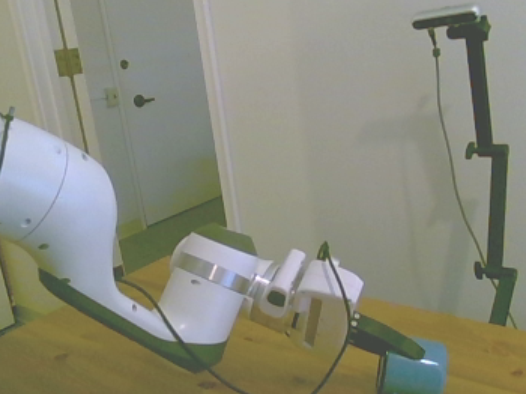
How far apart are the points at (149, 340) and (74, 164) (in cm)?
22.0
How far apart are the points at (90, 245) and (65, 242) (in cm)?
2.6
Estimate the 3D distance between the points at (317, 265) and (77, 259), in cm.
29.4
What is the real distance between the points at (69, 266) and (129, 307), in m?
0.090
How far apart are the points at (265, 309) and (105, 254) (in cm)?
24.9
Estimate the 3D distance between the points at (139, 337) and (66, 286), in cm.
10.7
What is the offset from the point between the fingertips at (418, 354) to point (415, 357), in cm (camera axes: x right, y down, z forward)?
-0.7, 0.0, -1.3
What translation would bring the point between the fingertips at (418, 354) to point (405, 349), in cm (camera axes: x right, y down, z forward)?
-2.0, -0.9, -1.1
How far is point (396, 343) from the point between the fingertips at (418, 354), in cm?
3.6
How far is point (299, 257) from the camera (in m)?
0.745
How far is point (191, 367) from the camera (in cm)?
68.7
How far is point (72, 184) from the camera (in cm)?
55.3
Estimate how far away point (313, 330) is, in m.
0.801
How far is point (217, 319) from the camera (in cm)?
69.2
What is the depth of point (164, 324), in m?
0.670
